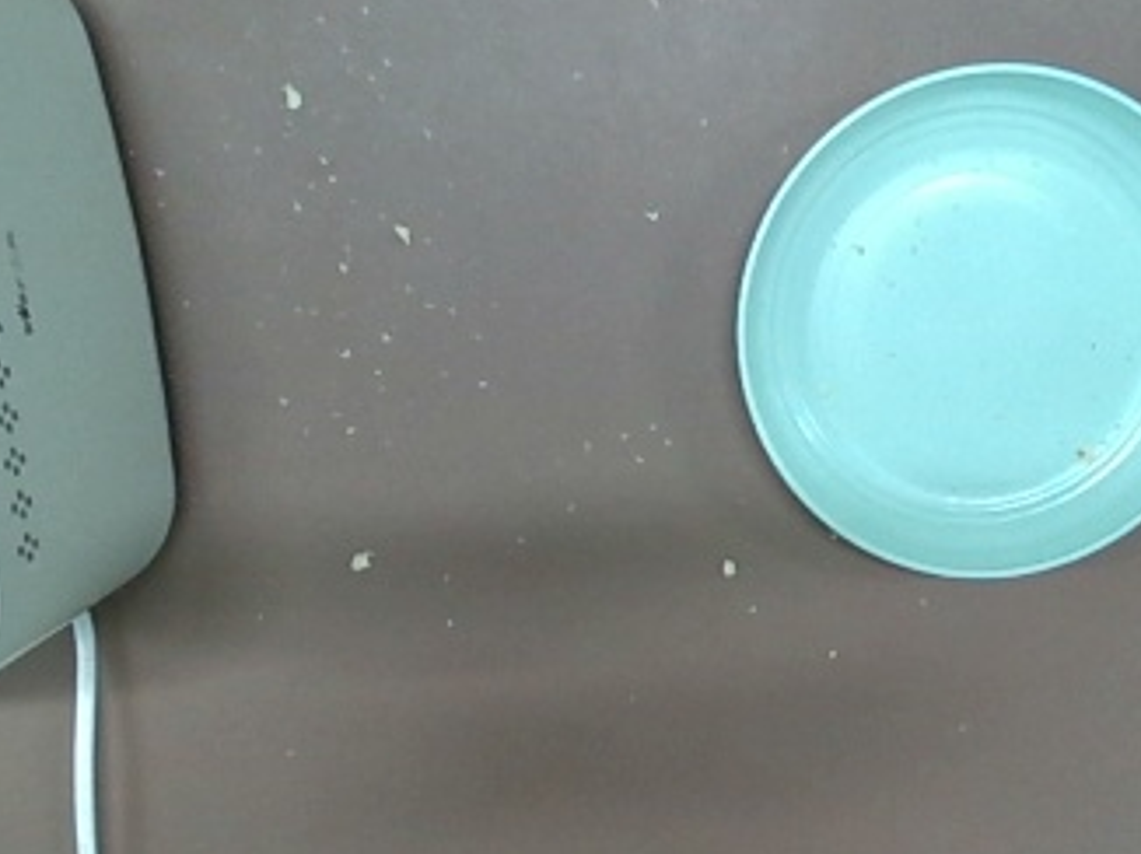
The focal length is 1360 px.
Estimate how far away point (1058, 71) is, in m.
0.505
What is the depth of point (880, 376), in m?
0.541
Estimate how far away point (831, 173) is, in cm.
51.7
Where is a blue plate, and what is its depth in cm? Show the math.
Location: (995, 288)
Edges: (992, 64), (992, 575)
Size in the image = 575 − 64 = 511 px
Physical size ≈ 19.9 cm
Depth = focal length × physical size ÷ size in the image = 1360 × 19.9 ÷ 511 = 53.0 cm
